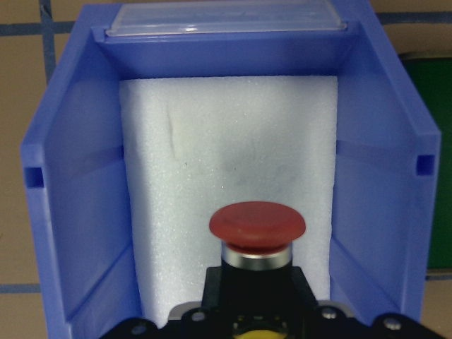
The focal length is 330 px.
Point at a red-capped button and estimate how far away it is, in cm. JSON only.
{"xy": [259, 227], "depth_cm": 13.7}
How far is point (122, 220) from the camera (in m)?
0.27
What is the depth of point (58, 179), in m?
0.18
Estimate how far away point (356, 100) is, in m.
0.23
